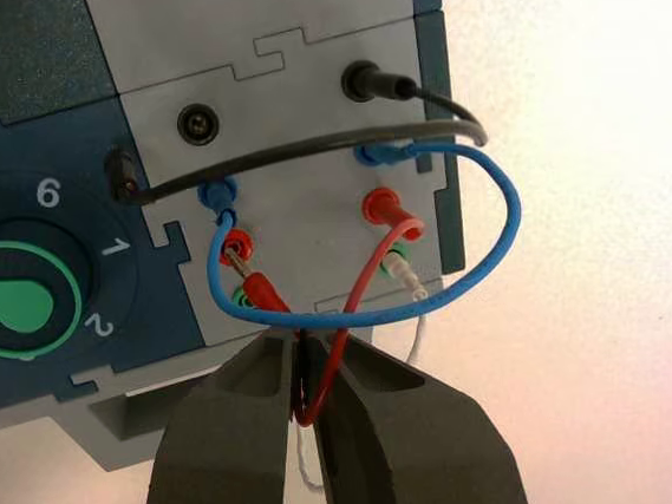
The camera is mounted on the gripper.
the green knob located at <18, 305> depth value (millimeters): 144
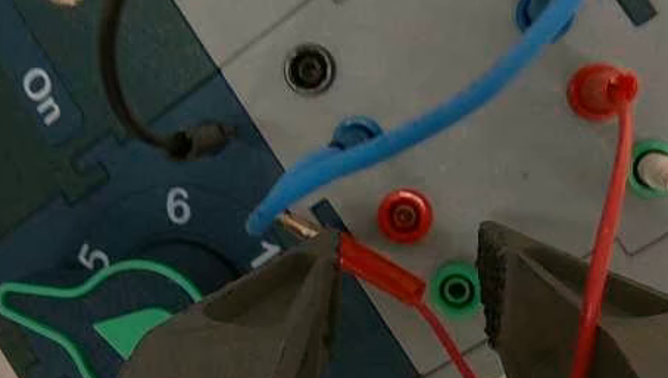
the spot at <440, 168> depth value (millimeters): 158
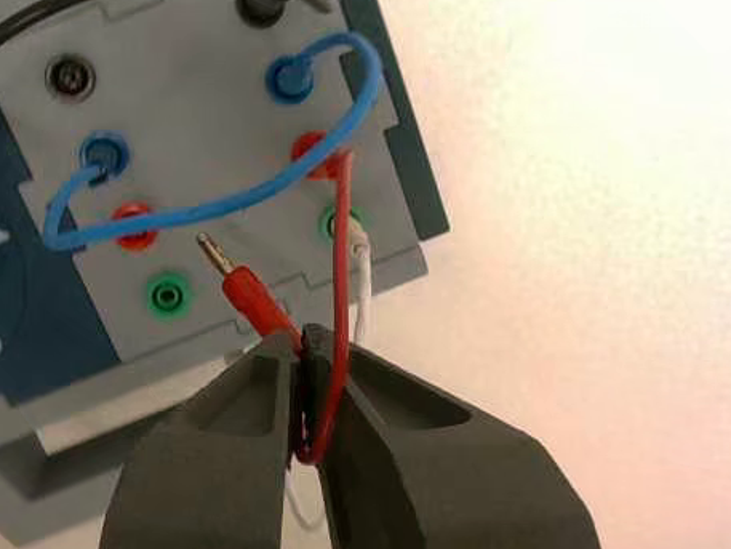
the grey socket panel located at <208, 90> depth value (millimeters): 184
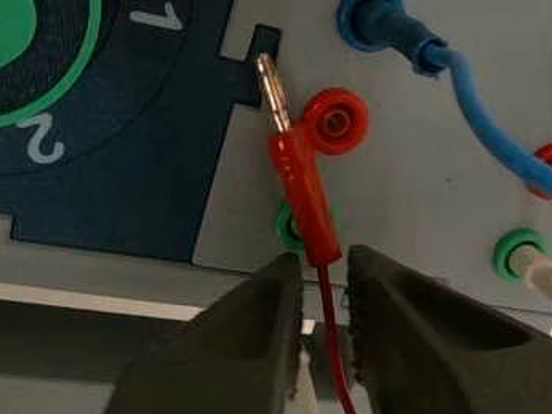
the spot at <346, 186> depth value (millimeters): 147
